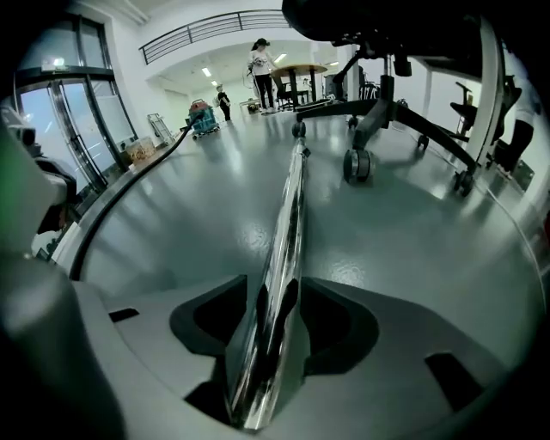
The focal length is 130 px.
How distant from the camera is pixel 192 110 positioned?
1182 mm

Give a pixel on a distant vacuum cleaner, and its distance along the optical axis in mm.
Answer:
[205,115], 1280 mm

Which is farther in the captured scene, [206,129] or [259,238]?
[206,129]

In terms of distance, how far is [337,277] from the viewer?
4.90 inches

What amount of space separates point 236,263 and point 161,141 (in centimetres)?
481.7

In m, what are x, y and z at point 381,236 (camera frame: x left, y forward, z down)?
(-0.151, 0.144, 0.029)

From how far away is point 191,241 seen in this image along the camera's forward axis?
0.197 m

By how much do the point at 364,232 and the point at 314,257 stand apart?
82 mm

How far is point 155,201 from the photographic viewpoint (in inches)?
13.61

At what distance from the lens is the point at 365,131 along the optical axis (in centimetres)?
17.8

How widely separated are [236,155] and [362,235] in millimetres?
476

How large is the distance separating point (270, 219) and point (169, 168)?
75.5cm

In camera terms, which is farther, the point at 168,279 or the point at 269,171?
the point at 269,171

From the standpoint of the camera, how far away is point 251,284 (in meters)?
0.138

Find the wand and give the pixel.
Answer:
(283, 257)

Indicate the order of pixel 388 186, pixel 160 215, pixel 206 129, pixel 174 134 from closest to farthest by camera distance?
pixel 388 186, pixel 160 215, pixel 206 129, pixel 174 134

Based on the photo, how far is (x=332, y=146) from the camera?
392 mm

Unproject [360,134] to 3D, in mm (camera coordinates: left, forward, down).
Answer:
(-160, 183, -144)

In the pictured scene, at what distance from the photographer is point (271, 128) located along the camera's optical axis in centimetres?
79.7
